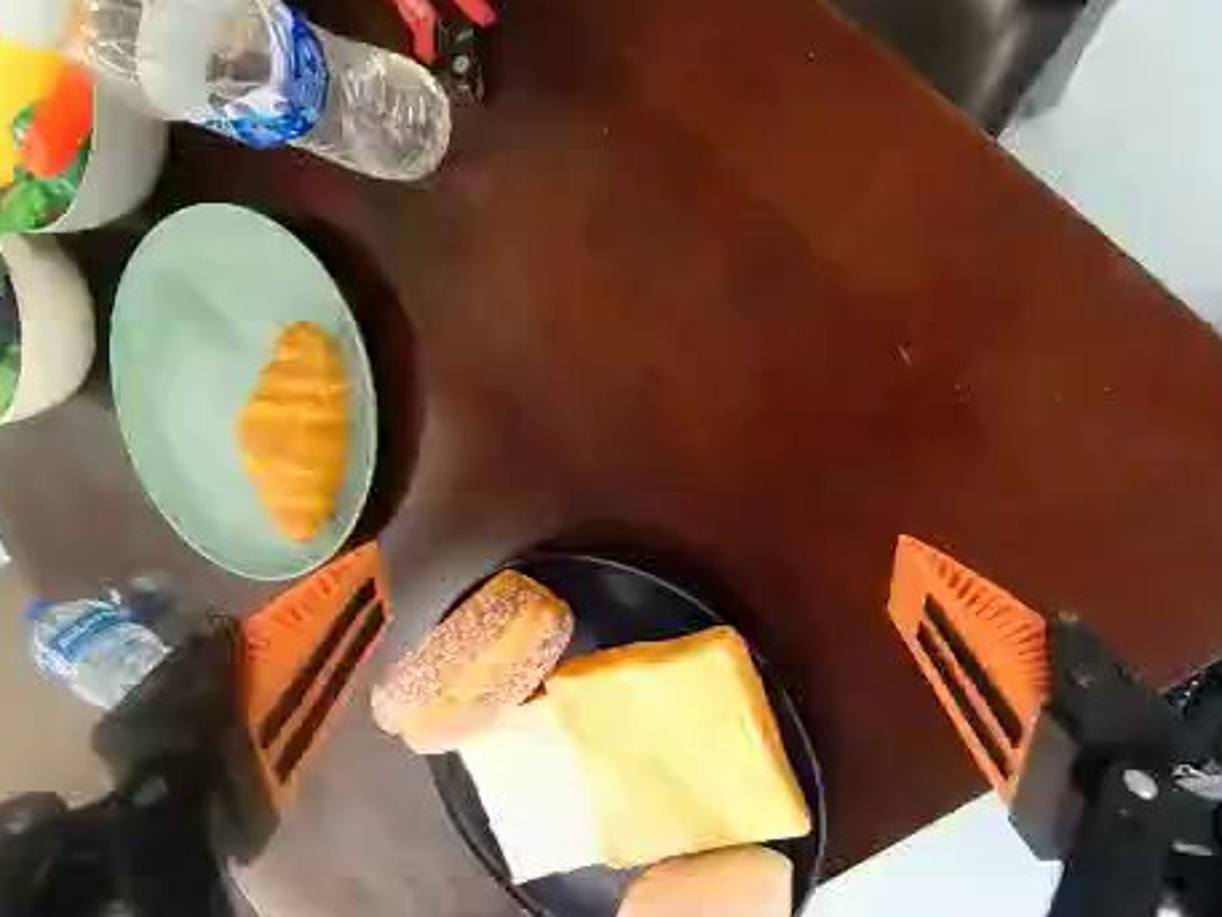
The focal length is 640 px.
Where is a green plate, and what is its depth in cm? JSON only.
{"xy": [185, 498], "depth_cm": 47.7}
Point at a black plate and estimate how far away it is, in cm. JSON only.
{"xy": [803, 856], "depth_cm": 32.5}
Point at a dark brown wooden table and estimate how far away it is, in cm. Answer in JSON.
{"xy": [643, 247], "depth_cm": 32.3}
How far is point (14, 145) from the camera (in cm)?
40.4
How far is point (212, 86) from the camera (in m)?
0.239
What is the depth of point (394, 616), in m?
0.433
